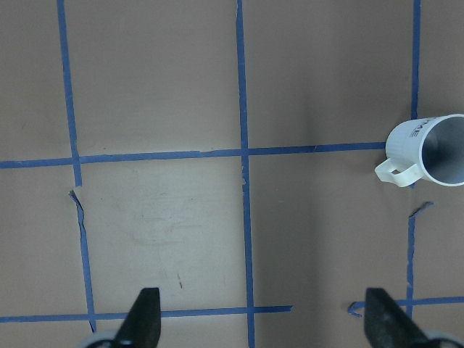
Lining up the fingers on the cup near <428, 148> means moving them 26.0 cm to the right and 5.9 cm up.
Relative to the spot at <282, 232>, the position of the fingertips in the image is lower.
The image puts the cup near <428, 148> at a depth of 47.4 cm.
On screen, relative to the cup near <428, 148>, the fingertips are lower.
